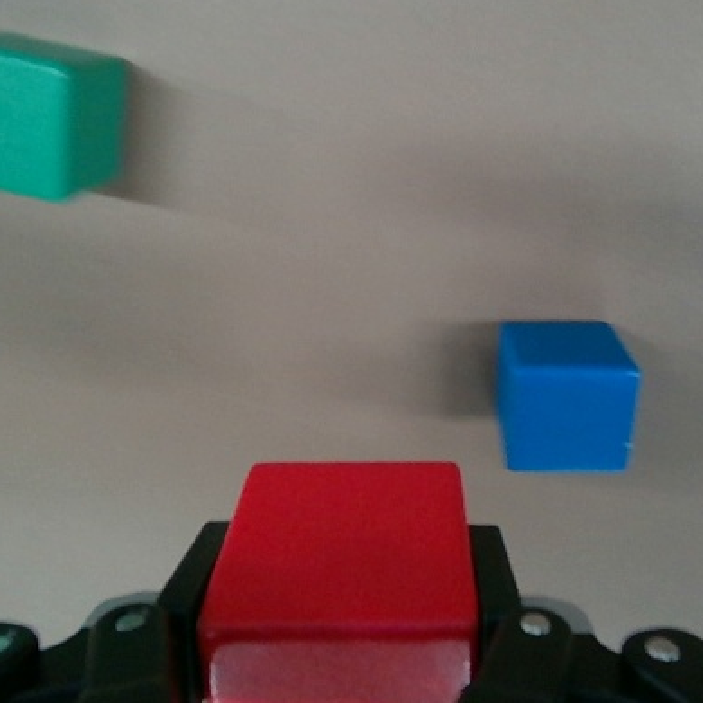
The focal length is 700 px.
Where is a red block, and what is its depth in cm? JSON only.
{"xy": [339, 617], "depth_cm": 12.0}
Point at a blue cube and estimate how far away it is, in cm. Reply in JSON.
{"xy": [568, 377], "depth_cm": 27.4}
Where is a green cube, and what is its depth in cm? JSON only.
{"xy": [24, 112], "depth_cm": 23.6}
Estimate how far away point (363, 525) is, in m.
0.14
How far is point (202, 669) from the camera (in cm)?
12.4
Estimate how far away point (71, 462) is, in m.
0.35
